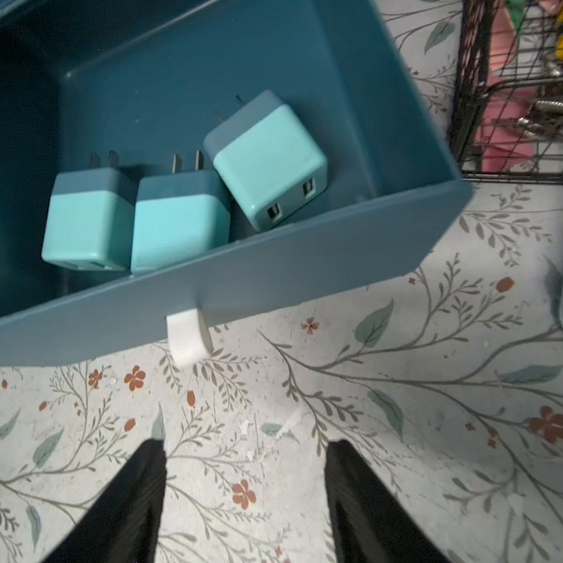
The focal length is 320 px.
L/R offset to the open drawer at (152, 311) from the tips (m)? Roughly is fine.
left 0.04
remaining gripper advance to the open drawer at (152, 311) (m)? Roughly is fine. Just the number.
0.04
